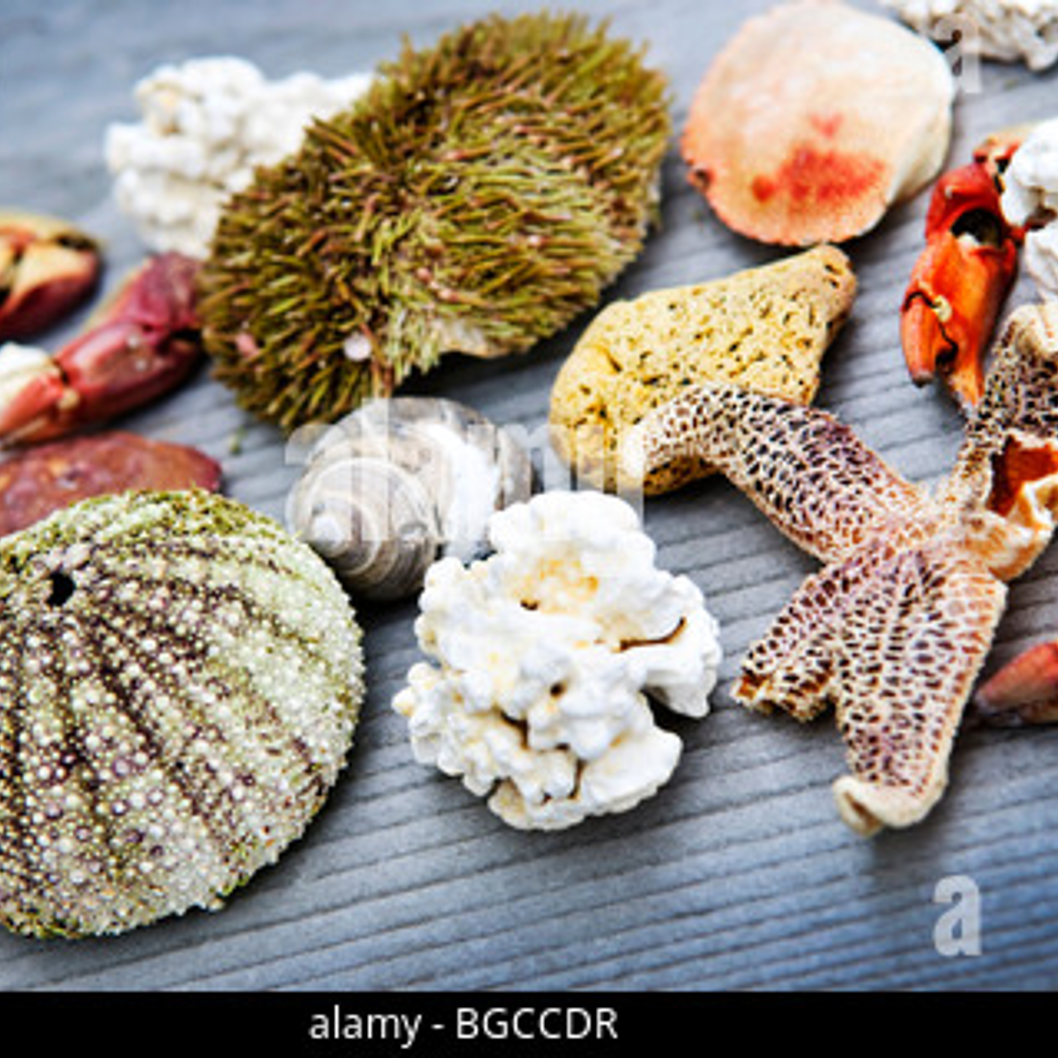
Give me the range from the camera to the dark brown shell at pixel <21, 505>.
a) 11.7 centimeters
b) 5.6 centimeters
c) 24.2 centimeters
c
Depth estimate for the dried starfish, please.
a) 11.6 centimeters
b) 20.1 centimeters
b
what depth is the white coral fragment at pixel <558, 661> at
a) 12.7 centimeters
b) 19.3 centimeters
c) 29.3 centimeters
d) 44.5 centimeters
b
